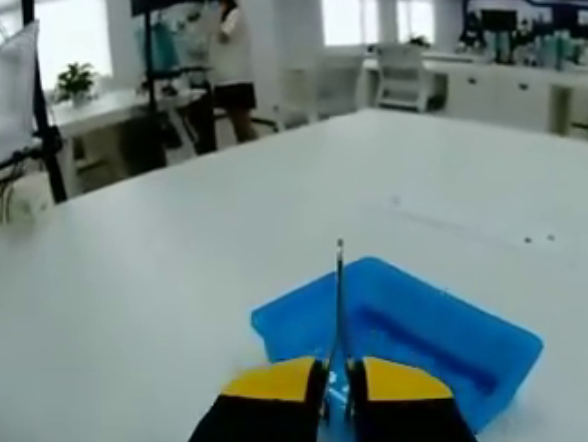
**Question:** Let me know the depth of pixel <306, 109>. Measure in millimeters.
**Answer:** 2406 millimetres.

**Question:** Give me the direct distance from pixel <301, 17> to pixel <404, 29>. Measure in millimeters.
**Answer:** 2116 millimetres.

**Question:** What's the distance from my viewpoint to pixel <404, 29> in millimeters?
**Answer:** 5147 millimetres.

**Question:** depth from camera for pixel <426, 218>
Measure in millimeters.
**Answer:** 478 millimetres.

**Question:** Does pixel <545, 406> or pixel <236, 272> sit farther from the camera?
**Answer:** Pixel <236, 272>.

